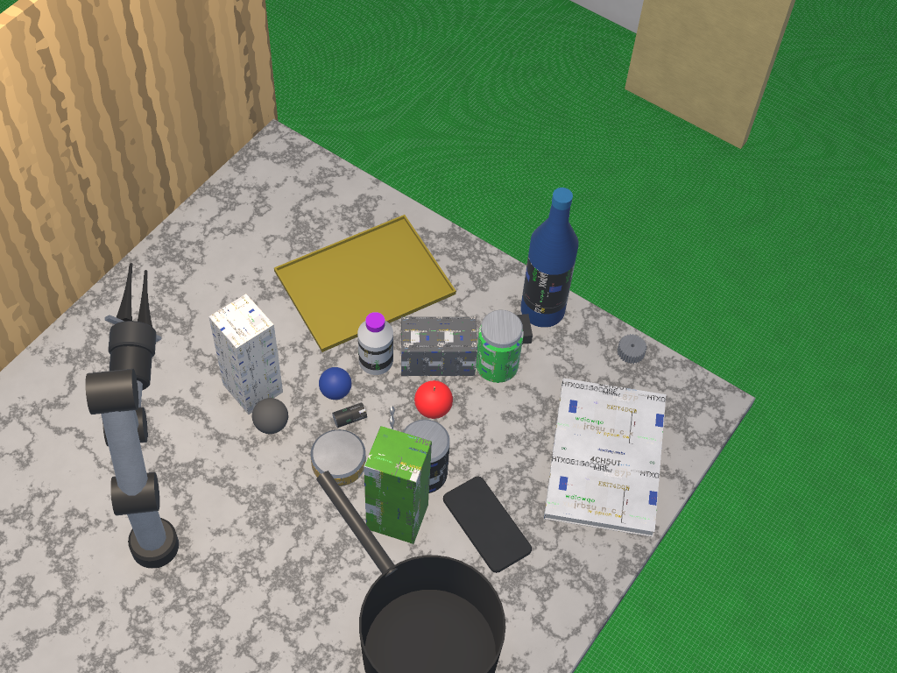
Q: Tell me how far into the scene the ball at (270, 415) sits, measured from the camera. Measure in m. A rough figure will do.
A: About 2.0 m from the camera.
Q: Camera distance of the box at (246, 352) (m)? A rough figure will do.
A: Approximately 1.9 m.
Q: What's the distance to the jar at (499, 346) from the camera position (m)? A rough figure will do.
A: Its depth is about 2.0 m.
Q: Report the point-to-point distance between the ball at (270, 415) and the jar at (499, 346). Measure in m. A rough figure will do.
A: Close to 0.4 m.
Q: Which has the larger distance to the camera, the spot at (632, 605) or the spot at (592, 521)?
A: The spot at (632, 605) is further.
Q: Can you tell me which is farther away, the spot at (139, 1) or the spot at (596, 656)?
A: It's the spot at (596, 656).
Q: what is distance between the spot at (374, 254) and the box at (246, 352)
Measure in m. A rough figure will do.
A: It's about 0.4 m.
